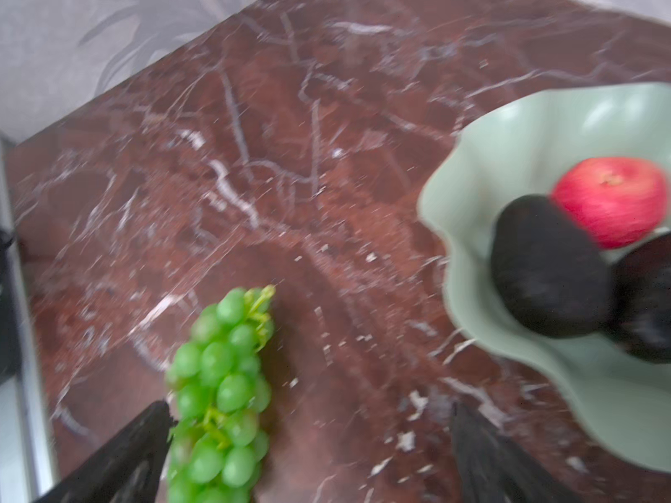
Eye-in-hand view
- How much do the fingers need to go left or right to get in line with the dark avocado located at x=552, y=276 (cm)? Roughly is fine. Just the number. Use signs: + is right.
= +14
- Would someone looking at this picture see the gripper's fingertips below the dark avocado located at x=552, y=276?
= yes
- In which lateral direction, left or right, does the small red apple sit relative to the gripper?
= right
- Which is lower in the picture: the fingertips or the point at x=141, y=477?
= the point at x=141, y=477
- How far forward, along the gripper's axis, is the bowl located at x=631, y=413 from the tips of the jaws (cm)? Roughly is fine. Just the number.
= 3
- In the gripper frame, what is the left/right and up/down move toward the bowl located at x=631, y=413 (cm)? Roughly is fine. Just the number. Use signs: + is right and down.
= (+17, +5)
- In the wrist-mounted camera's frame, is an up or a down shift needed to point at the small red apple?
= up
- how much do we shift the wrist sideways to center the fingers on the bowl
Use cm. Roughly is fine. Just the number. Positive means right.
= +17
